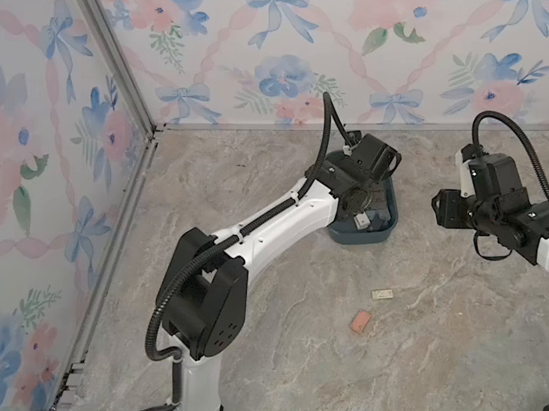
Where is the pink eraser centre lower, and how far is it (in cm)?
(361, 317), 88.9 cm
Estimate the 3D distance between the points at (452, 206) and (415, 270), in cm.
25.4
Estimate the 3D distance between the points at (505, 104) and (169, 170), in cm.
90.6
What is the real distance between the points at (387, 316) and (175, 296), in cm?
50.8
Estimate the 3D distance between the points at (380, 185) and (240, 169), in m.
0.464
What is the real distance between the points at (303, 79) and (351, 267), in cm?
49.7
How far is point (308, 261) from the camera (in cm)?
97.4
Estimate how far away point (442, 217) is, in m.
0.766
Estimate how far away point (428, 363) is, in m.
0.842
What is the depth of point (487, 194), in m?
0.665
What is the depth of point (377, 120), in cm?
124.9
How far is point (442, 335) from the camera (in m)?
0.875
